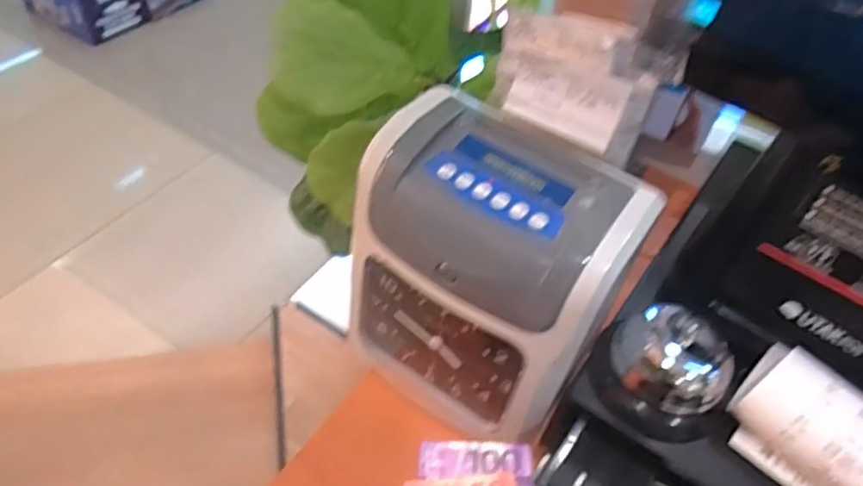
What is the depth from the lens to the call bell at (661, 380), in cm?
45.0
